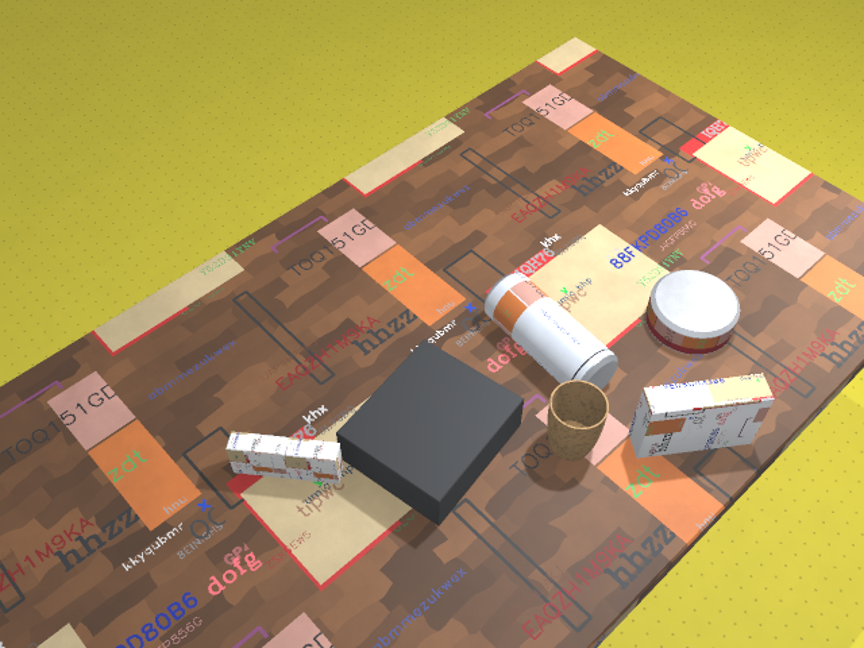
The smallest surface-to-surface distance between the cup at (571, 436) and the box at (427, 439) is 2.3 cm.
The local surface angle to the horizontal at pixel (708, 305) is 0°.
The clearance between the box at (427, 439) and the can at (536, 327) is 4.9 cm.
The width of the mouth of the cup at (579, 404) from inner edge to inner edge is 4.6 cm.
